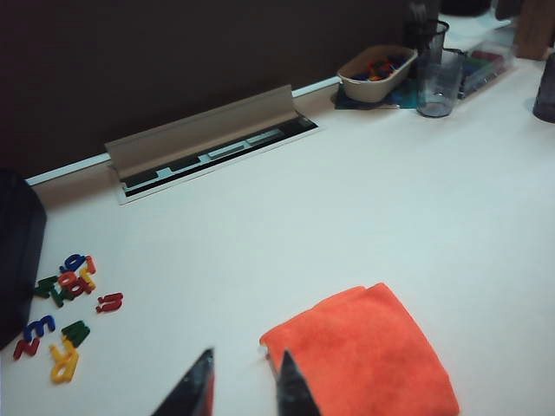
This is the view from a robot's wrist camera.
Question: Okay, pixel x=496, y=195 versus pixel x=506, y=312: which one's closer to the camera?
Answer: pixel x=506, y=312

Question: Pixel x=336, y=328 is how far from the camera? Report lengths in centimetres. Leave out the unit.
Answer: 38.9

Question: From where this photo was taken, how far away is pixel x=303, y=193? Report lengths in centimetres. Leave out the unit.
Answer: 60.6

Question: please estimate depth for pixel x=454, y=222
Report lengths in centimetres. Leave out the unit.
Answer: 52.5

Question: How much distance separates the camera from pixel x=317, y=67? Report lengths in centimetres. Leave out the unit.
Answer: 83.1

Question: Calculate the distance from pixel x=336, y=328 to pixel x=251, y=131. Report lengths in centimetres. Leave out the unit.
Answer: 48.0

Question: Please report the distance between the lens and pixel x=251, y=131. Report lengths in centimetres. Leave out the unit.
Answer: 76.7

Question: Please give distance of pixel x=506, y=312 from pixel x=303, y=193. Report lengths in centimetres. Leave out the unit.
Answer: 30.9

